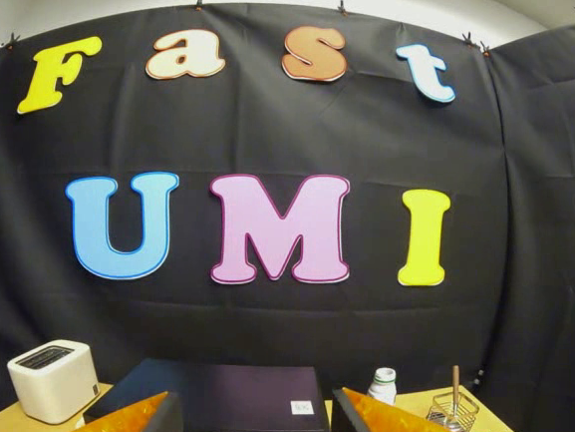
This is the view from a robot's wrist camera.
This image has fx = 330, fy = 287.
The camera is separated from the spot at (292, 188) by 34.1 inches.
The z-distance from the camera to the spot at (209, 373) is 18.7 inches.
The depth of the spot at (364, 129) is 36.3 inches.
The distance from the camera to the spot at (254, 141) is 34.3 inches.
The segment joining the spot at (209, 373) and the spot at (254, 141) has a length of 26.3 inches.
Going straight from the spot at (120, 41) to the spot at (364, 129) covers 35.1 inches.
The real-world distance between the spot at (336, 208) and the spot at (292, 188) is approximately 5.2 inches.
